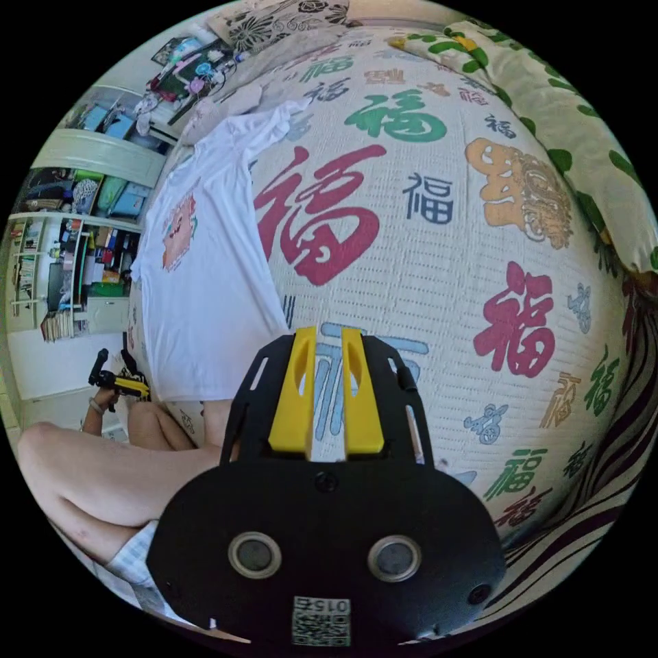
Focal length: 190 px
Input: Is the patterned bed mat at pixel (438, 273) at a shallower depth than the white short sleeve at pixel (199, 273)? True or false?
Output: True.
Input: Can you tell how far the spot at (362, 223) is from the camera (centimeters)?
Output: 19.2 cm.
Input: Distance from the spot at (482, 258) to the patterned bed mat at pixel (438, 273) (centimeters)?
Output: 5.5 cm.
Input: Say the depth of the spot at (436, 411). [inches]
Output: 7.2 in.
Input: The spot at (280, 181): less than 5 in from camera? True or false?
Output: False.
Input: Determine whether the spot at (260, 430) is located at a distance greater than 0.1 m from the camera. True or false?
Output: False.
